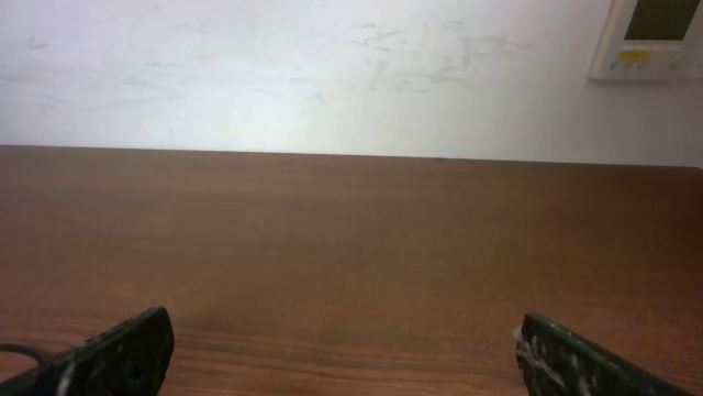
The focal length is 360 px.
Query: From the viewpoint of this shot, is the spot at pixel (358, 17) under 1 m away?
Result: Yes
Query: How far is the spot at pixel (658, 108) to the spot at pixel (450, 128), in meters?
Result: 0.322 m
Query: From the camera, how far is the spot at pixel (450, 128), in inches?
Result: 23.5 in
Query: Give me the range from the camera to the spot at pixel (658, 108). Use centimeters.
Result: 55.9 cm
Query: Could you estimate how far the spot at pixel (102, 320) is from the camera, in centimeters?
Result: 30.8 cm
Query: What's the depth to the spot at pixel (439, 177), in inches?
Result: 22.0 in
